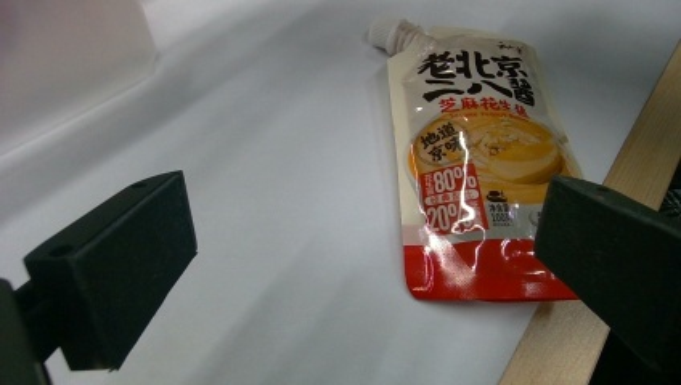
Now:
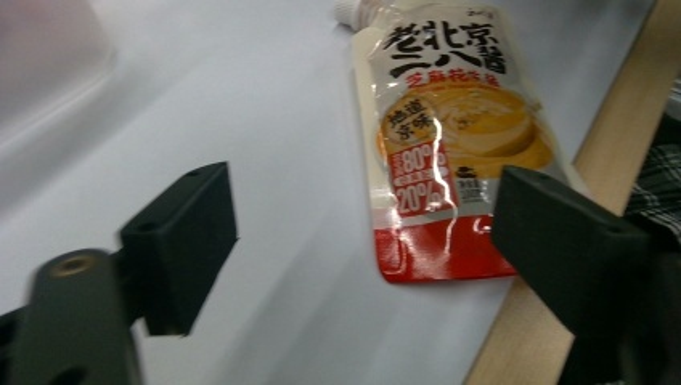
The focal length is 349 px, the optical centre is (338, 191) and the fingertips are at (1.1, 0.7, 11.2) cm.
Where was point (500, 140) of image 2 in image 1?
[529, 168]
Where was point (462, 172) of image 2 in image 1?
[493, 196]
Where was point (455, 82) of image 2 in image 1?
[487, 110]
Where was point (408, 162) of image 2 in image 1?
[440, 183]
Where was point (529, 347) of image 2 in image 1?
[549, 374]
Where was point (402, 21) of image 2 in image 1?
[436, 49]
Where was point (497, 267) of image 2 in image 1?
[524, 291]
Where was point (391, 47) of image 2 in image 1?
[425, 72]
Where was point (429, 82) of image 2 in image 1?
[462, 108]
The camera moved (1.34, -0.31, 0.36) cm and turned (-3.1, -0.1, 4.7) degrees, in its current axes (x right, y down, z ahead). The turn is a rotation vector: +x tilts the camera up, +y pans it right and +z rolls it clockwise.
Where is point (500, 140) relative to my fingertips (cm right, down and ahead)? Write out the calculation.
Same point in image 1: (529, 168)
Lens distortion: small
With the camera's turn undone = (529, 168) rotated by (3.1, 0.1, -4.7) degrees = (528, 133)
Shift in x = 528 - 500 = 28 px
Pixels from centre = 528 - 338 = 190 px
Depth = (focal length × move right - pixels from centre × move ahead) / shift = (349 × 1.34 - 190 × 0.36) / 28 = (467.66 - 68.4) / 28 = 399.26 / 28 = 14.3 cm
Right of the camera = (x - centre x) × depth / focal length = (500 - 338) × 14.3 / 349 = 6.6 cm
Down from the camera = (y - centre y) × depth / focal length = (140 - 191) × 14.3 / 349 = -2.1 cm
Offset = (right, down, depth) - fingertips = (6.6, -2.1, 14.3) - (1.1, 0.7, 11.2) = (5.5, -2.8, 3.1) cm
Between the fingers? no
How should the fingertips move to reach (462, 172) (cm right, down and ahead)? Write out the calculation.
Same point in image 1: (493, 196)
Lens distortion: small
With the camera's turn undone = (493, 196) rotated by (3.1, 0.1, -4.7) degrees = (493, 164)
Shift in x = 493 - 462 = 31 px
Pixels from centre = 493 - 338 = 155 px
Depth = (focal length × move right - pixels from centre × move ahead) / shift = (349 × 1.34 - 155 × 0.36) / 31 = (467.66 - 55.8) / 31 = 411.86 / 31 = 13.3 cm
Right of the camera = (x - centre x) × depth / focal length = (462 - 338) × 13.3 / 349 = 4.7 cm
Down from the camera = (y - centre y) × depth / focal length = (172 - 191) × 13.3 / 349 = -0.7 cm
Offset = (right, down, depth) - fingertips = (4.7, -0.7, 13.3) - (1.1, 0.7, 11.2) = (3.6, -1.4, 2.1) cm
Between the fingers? no
